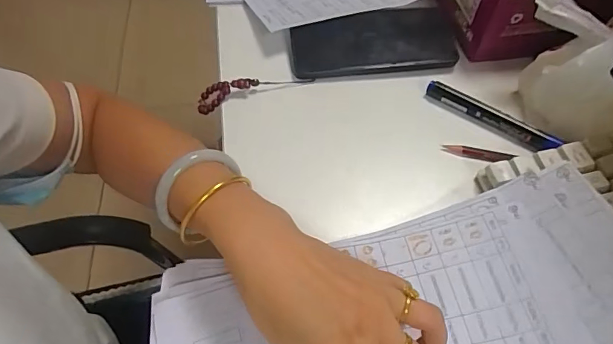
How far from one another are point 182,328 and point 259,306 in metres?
0.08

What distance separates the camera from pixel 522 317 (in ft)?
0.93

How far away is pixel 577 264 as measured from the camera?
0.28m

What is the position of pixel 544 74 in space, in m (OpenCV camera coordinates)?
(0.210, -0.086, 0.379)

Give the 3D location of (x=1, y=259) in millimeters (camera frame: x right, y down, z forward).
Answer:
(-188, 54, 265)

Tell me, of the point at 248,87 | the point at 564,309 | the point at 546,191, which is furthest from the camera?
the point at 248,87

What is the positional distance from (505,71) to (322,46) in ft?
0.62

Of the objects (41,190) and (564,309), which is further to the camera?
(41,190)

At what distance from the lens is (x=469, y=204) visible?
1.086ft

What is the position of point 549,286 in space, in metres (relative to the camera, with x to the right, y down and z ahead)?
(0.161, 0.076, 0.284)

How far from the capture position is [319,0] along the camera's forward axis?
0.48m

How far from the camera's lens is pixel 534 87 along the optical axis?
39.2cm

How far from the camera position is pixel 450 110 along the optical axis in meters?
0.41

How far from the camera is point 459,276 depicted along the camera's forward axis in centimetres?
30.6

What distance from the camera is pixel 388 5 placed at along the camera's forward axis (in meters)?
0.48

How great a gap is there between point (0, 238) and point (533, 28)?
1.548 feet

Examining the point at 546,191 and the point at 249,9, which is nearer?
the point at 546,191

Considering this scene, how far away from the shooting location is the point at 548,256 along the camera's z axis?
292mm

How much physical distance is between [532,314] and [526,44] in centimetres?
27.9

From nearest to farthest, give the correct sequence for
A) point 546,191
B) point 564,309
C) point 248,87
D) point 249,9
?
point 564,309, point 546,191, point 248,87, point 249,9

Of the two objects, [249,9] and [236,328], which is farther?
[249,9]

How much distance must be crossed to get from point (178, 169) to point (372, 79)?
0.23m

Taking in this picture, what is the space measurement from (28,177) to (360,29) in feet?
1.08
